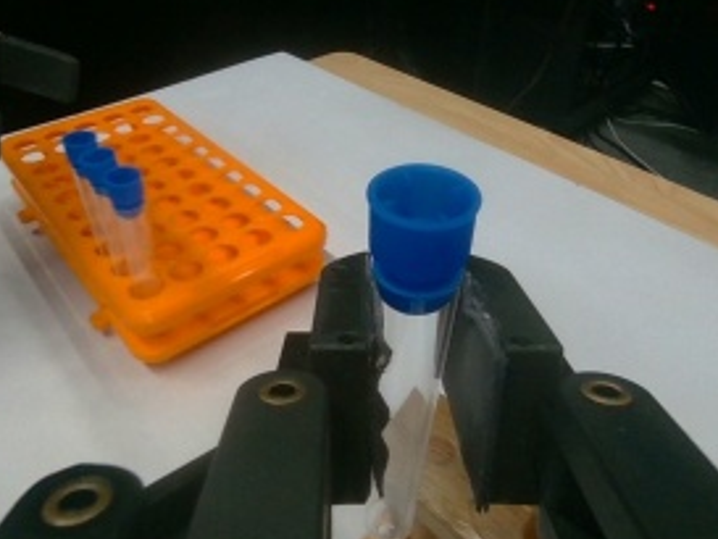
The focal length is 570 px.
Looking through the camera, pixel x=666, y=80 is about 194.5 centimetres away.
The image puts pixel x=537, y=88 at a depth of 159.0 centimetres.
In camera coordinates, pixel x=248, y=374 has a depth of 31.1 centimetres.
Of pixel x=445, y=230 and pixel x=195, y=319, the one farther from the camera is pixel x=195, y=319.
